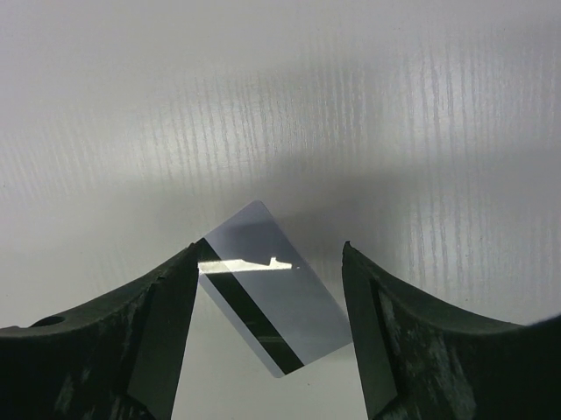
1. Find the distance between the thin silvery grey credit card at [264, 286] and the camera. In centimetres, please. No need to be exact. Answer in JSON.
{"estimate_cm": 17}
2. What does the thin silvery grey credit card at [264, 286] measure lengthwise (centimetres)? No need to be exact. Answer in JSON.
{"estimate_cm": 9}
